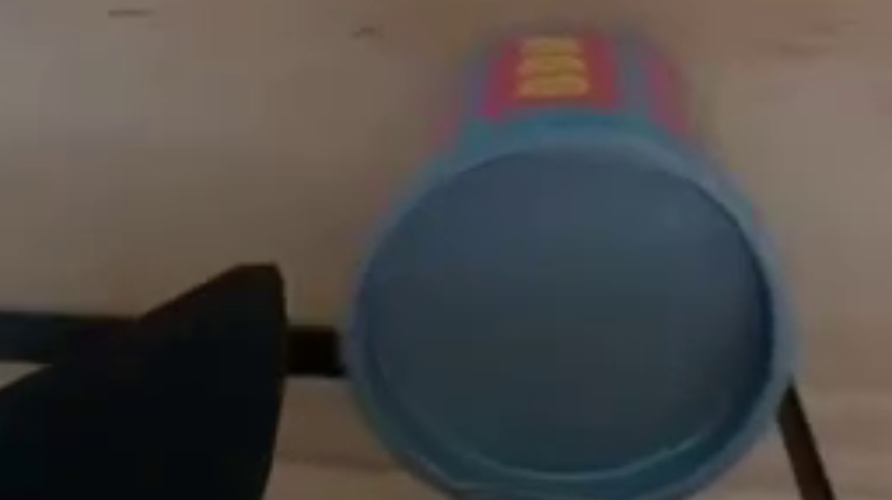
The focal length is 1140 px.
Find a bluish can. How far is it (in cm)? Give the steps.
Position in the image: (568, 326)
Opposite edges: (406, 192), (778, 394)
Apparent span = √((778 - 406)² + (394 - 192)²) = 423 px
True span ≈ 5.8 cm
Depth = focal length · true span / apparent span = 1140 · 5.8 / 423 = 15.6 cm
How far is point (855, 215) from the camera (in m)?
0.212
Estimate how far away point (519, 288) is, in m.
0.153
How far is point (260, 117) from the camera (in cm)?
20.7
